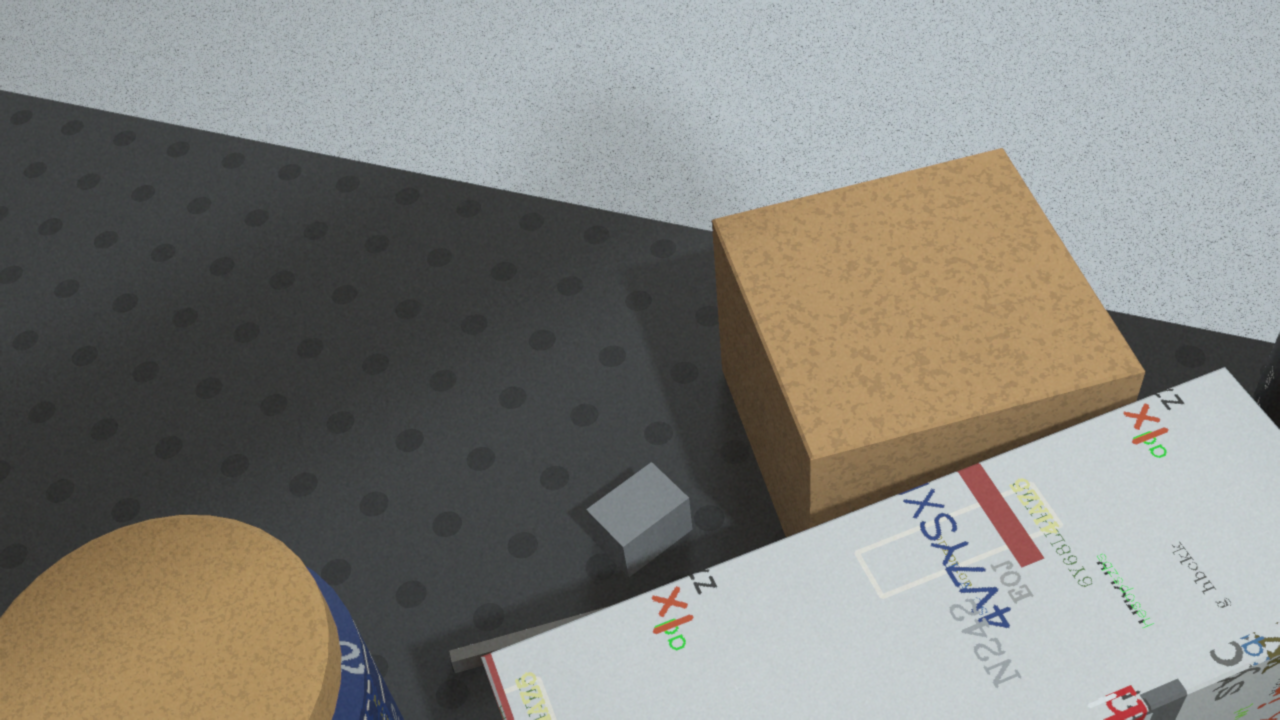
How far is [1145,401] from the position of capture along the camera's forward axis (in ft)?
1.181

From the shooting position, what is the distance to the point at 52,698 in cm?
29.9

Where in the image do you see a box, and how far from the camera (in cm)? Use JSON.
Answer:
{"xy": [906, 334], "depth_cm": 38.3}

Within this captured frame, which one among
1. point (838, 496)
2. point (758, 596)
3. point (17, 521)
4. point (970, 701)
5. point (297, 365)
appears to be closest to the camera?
point (970, 701)

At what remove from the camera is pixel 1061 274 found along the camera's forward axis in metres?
0.392

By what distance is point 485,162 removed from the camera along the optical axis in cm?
158.4

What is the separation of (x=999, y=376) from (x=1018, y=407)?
0.010 meters

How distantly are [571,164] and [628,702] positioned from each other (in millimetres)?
1286

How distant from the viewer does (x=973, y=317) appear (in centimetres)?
38.5

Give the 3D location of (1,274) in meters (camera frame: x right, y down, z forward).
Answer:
(-0.245, -0.033, 0.536)

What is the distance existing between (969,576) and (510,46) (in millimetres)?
1465

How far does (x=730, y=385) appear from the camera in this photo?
46.5 cm

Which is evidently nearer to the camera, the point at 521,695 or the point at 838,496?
the point at 521,695

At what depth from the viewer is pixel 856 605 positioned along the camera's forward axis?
0.331 metres

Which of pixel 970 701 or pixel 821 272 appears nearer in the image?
pixel 970 701

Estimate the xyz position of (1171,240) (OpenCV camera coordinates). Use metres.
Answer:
(0.539, -0.121, 1.418)

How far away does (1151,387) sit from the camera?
1.492ft

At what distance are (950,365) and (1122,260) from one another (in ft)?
3.650
